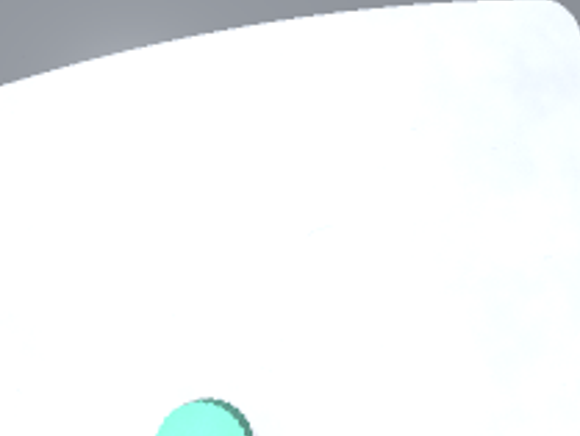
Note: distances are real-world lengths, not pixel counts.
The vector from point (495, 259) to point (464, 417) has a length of 70 mm.
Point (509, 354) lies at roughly 223 mm from the camera.
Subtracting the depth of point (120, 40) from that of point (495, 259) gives -36 mm.
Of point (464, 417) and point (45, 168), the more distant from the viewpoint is point (45, 168).
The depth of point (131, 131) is 255 mm.
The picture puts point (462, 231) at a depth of 237 mm.
